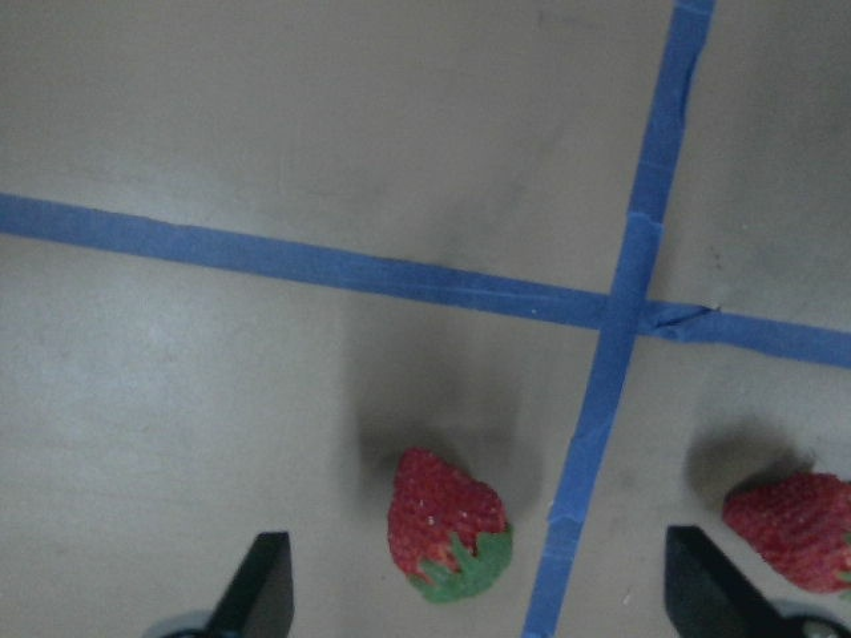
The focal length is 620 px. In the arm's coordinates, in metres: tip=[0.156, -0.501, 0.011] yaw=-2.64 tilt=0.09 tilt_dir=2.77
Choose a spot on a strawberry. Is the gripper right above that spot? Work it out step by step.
Strawberry: pixel (447, 531)
Spot straight below the gripper: (473, 543)
Gap right in the image ~ -0.007 m
Gap up in the image ~ 0.010 m
Image right, in the arm's axes = (cos(yaw), sin(yaw)) = (cos(-2.64), sin(-2.64)) = (-0.877, -0.481)
Image up, in the arm's axes = (-sin(yaw), cos(yaw)) = (0.481, -0.877)
Move = gap right * image right + gap up * image up = -0.007 * (-0.877, -0.481) + 0.010 * (0.481, -0.877) = (0.011, -0.005) m
New position = tip + move = (0.156, -0.501) + (0.011, -0.005) = (0.167, -0.506) m
Length of the move = sqrt(0.011**2 + (-0.005)**2) = 0.012 m
Lined up (within 0.02 m)? 0.012 < 0.02, so yes
